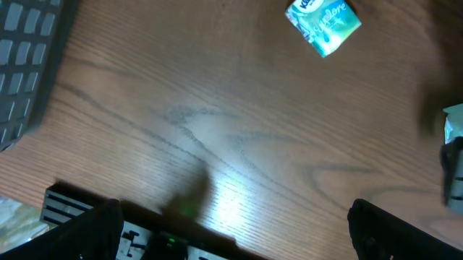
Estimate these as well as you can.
### Is the teal packet at x=325, y=20 leftward or rightward of the gripper? Tell me briefly.
Right, as far as I can tell.

### If the hand keeps moving straight where it points, how far until the fingertips are level with the teal packet at x=325, y=20? Give it in mm. Tell me briefly.
Estimated 226 millimetres.

### How far up or down in the gripper frame must the TCP shift to be aligned with the teal packet at x=325, y=20? Give it in mm. Tell me briefly.
You need 68 millimetres up.

